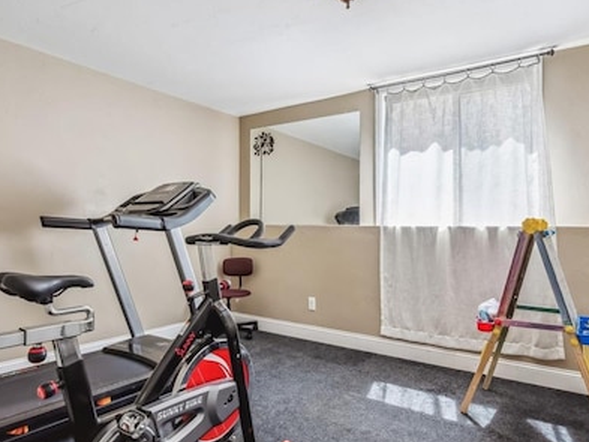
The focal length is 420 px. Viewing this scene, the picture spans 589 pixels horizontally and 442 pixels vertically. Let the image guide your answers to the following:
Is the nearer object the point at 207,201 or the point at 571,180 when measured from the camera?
the point at 207,201

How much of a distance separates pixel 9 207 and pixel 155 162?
4.11 feet

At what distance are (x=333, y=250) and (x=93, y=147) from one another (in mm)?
2284

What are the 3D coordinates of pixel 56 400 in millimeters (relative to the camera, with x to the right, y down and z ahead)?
(-1235, 935, 2159)

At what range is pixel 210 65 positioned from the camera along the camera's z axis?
11.0 feet

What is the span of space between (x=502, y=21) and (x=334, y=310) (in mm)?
2689

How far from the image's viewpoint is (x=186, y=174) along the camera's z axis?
4182 millimetres

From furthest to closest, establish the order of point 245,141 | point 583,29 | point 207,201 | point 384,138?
point 245,141, point 384,138, point 583,29, point 207,201

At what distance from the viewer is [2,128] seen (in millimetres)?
2939

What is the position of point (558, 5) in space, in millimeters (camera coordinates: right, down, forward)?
(1521, -1241, 2387)

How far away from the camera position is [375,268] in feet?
12.3

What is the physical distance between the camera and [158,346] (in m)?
2.97

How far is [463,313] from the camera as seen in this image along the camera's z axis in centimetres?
322

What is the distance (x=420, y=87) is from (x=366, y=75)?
46 cm

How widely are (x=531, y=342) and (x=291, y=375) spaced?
1.77 m

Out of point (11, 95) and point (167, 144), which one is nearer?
point (11, 95)

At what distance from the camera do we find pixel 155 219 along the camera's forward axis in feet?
6.99

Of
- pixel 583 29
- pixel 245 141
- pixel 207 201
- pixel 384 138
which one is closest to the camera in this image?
pixel 207 201

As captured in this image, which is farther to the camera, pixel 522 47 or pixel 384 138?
pixel 384 138

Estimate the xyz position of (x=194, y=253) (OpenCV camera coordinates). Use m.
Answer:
(-1.03, 0.34, 4.28)

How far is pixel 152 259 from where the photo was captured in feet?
12.8

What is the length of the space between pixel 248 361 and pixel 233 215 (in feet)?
8.99

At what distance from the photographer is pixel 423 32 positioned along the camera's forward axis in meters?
2.74
